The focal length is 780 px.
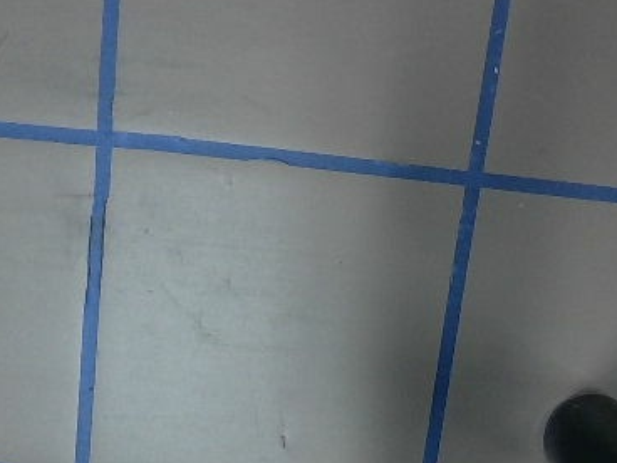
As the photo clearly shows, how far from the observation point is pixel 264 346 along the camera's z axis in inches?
20.50

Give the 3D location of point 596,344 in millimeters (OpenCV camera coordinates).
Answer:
(194, 77, 523)

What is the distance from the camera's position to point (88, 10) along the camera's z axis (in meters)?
0.492

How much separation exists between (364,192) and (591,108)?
0.153 meters

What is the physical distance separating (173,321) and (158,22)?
19.3 cm

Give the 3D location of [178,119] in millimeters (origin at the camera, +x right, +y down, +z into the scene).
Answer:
(-83, -71, 501)

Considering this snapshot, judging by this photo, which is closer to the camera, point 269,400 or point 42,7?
point 42,7

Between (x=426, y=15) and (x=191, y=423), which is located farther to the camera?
(x=191, y=423)

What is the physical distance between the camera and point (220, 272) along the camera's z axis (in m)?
0.514

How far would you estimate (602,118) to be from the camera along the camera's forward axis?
0.503 m

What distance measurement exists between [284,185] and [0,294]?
0.203 meters

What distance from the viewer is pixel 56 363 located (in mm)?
521

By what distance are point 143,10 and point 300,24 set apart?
99mm

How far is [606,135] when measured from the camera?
50.4 cm

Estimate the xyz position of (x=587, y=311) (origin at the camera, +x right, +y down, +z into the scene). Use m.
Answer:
(0.187, 0.053, 0.520)

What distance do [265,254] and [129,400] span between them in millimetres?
138

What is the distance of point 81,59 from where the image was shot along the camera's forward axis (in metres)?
0.495

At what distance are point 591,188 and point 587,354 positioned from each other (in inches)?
4.41

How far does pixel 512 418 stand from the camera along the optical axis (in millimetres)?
529

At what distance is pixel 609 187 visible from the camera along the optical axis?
0.509 metres

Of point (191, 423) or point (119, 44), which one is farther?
point (191, 423)
